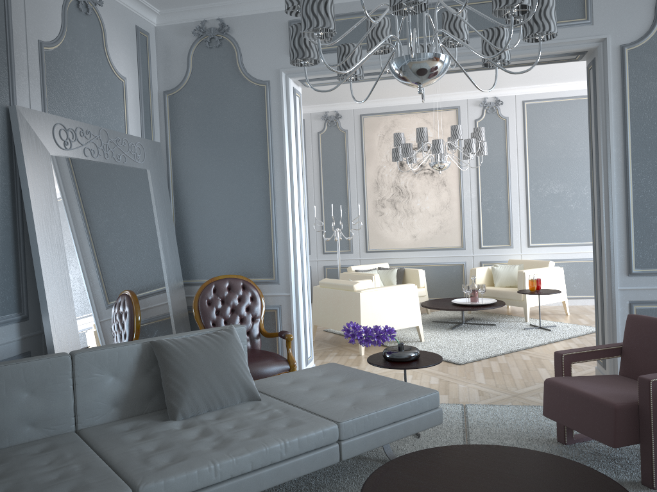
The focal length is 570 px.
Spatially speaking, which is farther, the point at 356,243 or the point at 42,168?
the point at 356,243

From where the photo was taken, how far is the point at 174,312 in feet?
12.9

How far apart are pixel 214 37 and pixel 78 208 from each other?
1.70m

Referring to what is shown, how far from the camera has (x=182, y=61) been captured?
416 cm

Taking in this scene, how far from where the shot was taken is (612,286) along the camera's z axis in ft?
11.8

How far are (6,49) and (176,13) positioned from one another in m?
1.61

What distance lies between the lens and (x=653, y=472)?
7.57ft

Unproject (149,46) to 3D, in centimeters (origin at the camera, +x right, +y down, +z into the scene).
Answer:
(-128, -136, 407)

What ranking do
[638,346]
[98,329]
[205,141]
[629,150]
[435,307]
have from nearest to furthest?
[638,346]
[98,329]
[629,150]
[205,141]
[435,307]

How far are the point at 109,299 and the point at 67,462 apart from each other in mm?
1400

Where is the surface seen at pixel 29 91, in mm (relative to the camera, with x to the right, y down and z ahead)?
(-1525, -737, 2905)

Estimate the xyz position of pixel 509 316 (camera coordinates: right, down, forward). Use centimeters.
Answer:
(206, 91, 647)

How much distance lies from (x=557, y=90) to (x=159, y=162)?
5.17 metres

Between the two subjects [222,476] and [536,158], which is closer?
[222,476]

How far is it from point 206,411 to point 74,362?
572 mm

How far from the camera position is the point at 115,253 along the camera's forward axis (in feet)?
11.1

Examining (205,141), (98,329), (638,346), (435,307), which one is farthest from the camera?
(435,307)

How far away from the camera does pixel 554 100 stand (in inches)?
277

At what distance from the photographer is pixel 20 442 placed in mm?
2168

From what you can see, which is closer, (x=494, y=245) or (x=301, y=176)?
(x=301, y=176)

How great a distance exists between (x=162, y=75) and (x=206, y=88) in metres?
0.36

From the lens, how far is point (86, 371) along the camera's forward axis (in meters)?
2.31

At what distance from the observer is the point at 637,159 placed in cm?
354
